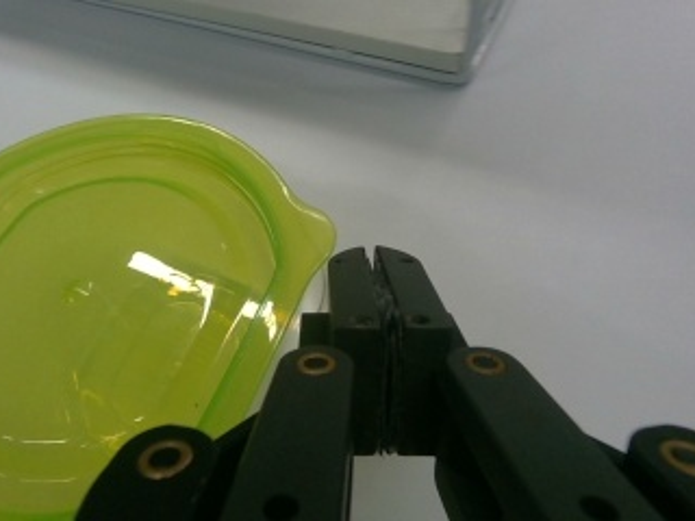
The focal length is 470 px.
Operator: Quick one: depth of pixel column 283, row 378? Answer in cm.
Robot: 6.9 centimeters.
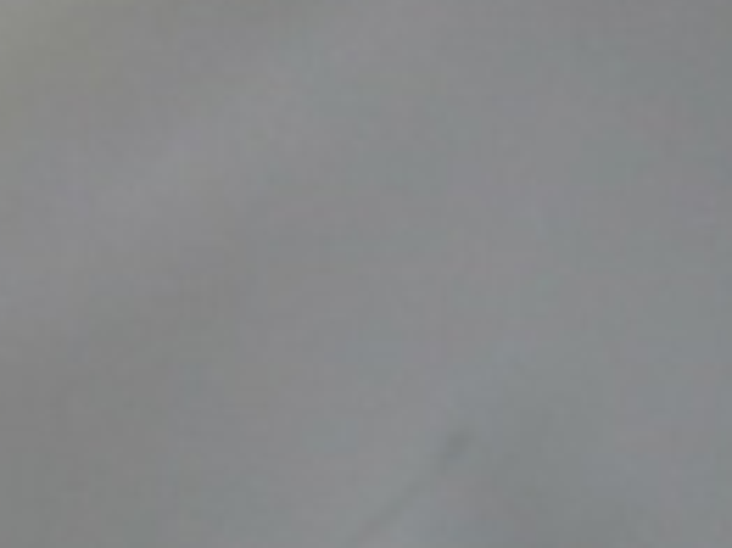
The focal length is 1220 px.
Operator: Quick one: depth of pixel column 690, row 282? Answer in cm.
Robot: 17.9 centimeters.
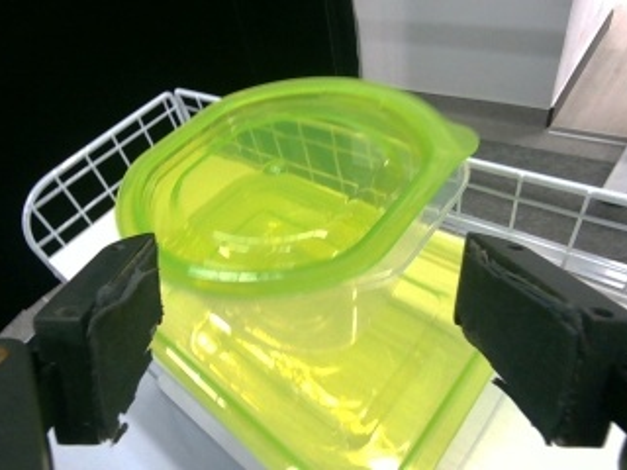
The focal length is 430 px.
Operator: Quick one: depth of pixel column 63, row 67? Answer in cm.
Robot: 100.4 centimeters.
